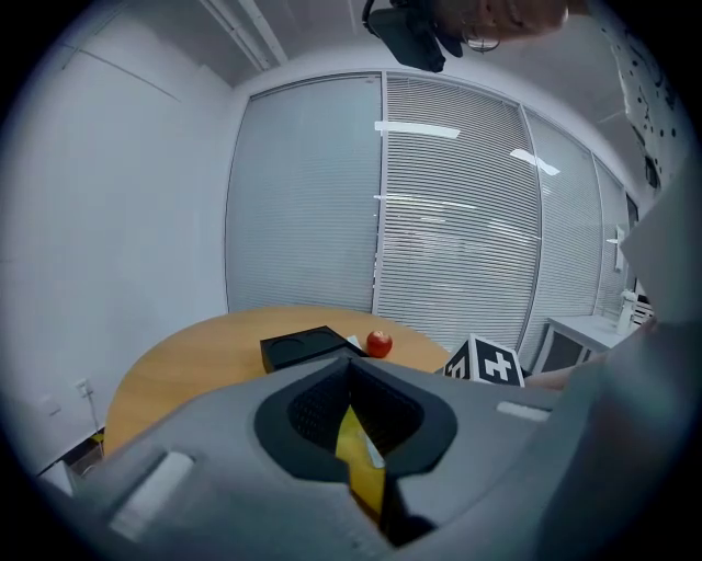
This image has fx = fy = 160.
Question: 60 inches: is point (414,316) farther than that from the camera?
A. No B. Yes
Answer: A.

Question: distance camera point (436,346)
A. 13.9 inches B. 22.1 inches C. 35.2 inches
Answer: B.

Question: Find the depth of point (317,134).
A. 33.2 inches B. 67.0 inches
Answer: A.

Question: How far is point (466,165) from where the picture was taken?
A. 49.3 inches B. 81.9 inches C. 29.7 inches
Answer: C.

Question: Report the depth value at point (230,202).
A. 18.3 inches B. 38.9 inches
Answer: B.

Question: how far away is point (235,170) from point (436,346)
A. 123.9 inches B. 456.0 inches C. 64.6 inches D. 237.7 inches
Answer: C.

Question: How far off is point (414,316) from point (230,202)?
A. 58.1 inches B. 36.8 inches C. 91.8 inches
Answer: A.

